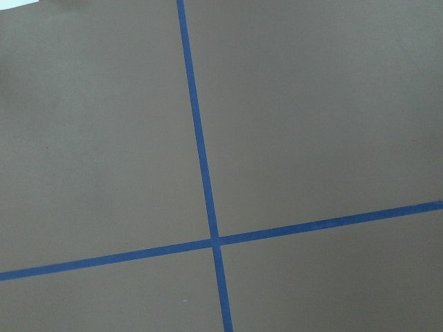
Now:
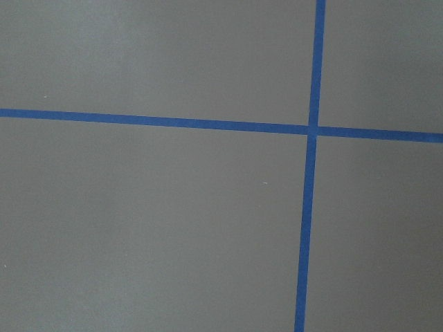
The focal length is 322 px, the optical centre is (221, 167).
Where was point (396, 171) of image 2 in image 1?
[294, 263]
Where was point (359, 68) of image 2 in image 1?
[241, 179]
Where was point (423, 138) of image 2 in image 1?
[309, 228]
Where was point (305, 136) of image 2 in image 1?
[210, 249]
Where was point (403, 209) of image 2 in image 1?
[309, 297]
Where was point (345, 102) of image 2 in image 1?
[236, 211]
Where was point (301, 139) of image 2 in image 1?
[207, 252]
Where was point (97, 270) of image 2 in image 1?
out of view
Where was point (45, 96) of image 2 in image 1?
out of view
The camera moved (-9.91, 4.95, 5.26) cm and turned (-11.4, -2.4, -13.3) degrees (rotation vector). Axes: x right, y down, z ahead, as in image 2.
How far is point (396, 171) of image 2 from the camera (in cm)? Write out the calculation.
In image 1: (294, 263)
Lens distortion: small
With the camera's turn undone = (294, 263) rotated by (11.4, 2.4, 13.3) degrees = (289, 212)
Shift in x = 289 - 396 = -107 px
Pixels from centre = 289 - 221 = 68 px
Depth = (focal length * move right - pixels from centre * move ahead) / shift = (322 * (-9.91) - 68 * 5.26) / (-107) = (-3191.02 - 357.68) / (-107) = -3548.7 / (-107) = 33.2 cm
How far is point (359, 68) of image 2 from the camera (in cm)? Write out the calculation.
In image 1: (241, 179)
Lens distortion: small
With the camera's turn undone = (241, 179) rotated by (11.4, 2.4, 13.3) degrees = (259, 121)
Shift in x = 259 - 359 = -100 px
Pixels from centre = 259 - 221 = 38 px
Depth = (focal length * move right - pixels from centre * move ahead) / shift = (322 * (-9.91) - 38 * 5.26) / (-100) = (-3191.02 - 199.88) / (-100) = -3390.9 / (-100) = 33.9 cm
